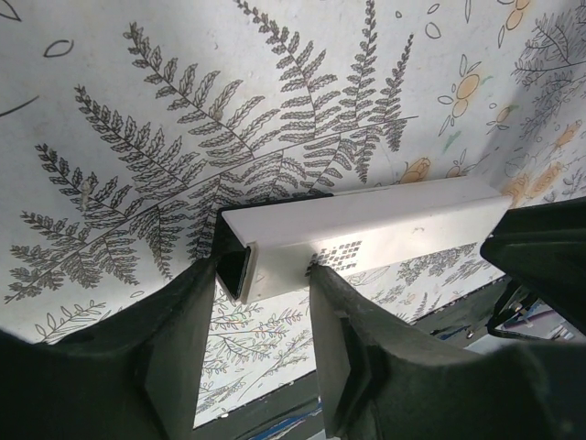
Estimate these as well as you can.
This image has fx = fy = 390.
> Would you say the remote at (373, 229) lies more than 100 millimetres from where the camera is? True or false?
True.
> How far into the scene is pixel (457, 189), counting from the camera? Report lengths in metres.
Close to 0.195 metres.
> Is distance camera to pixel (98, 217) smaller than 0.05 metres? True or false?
False.
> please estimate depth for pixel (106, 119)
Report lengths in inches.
It's 3.9 inches away.
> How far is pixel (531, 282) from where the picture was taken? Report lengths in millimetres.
It's roughly 213 millimetres from the lens.
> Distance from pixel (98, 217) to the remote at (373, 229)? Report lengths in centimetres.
It comes to 9.8 centimetres.
